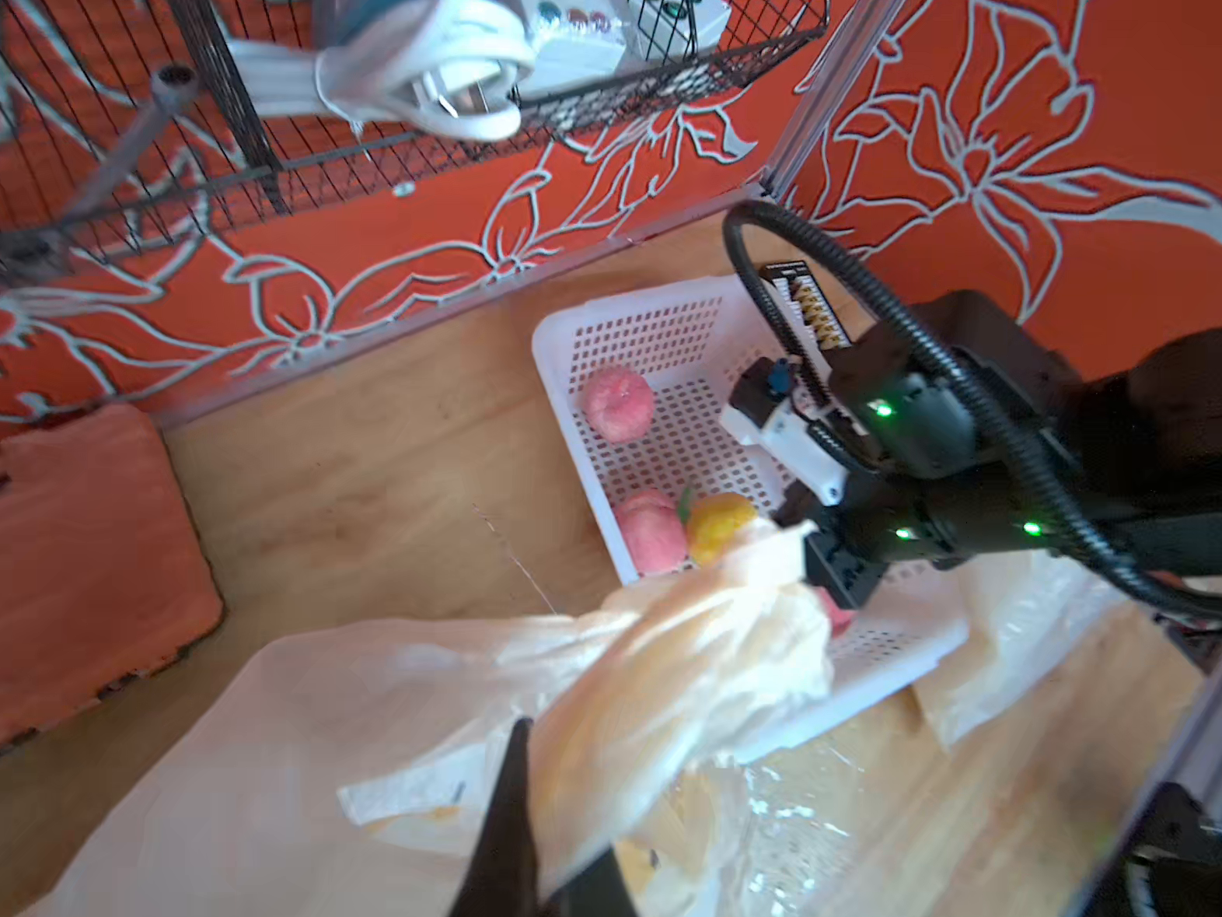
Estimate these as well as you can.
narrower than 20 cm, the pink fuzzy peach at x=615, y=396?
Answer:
yep
